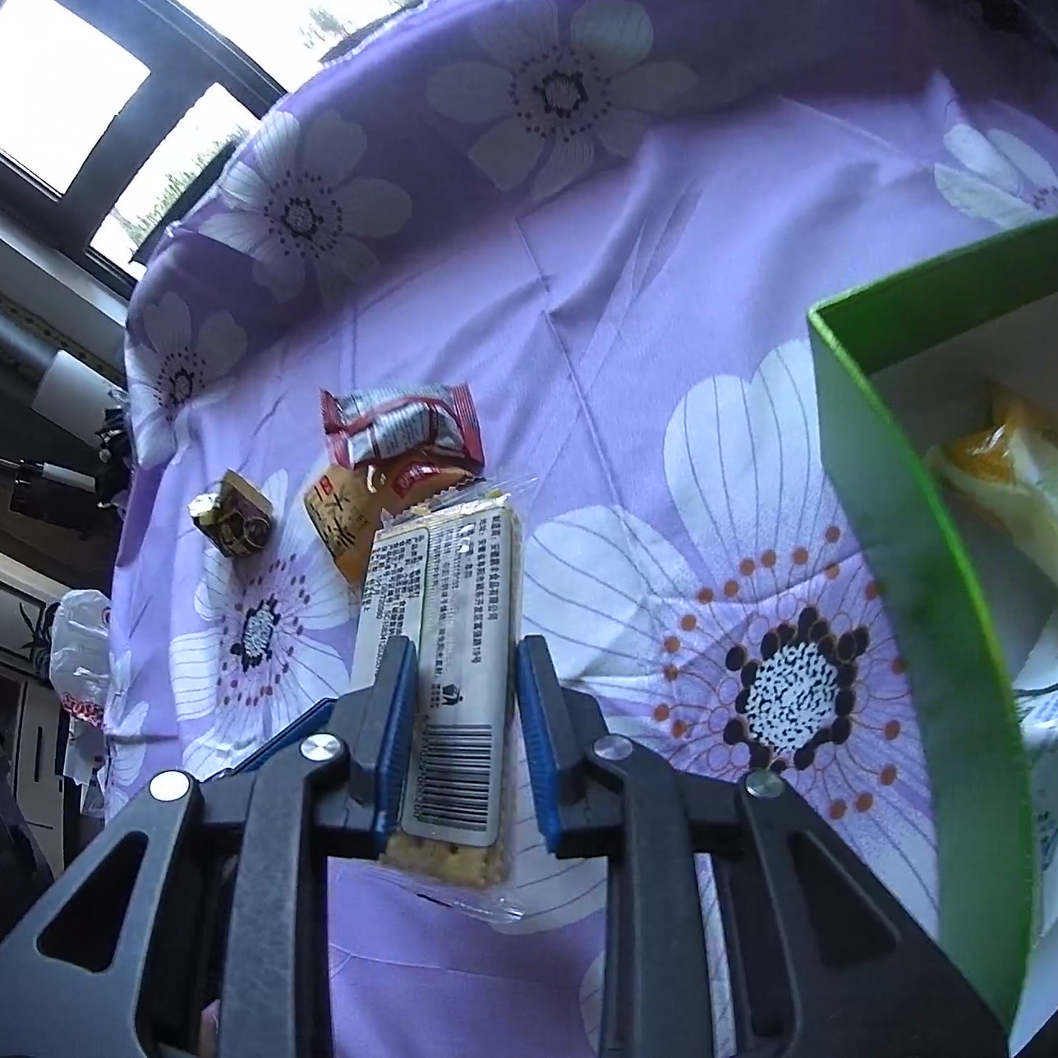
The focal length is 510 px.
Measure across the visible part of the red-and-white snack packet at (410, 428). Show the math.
Physical size ≈ 8.0 cm
Opposite edges: (324, 428), (479, 428)
Size in pixels = 479 - 324 = 155 px
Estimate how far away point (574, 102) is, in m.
0.33
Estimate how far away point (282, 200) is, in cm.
42.9
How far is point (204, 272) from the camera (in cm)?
48.5
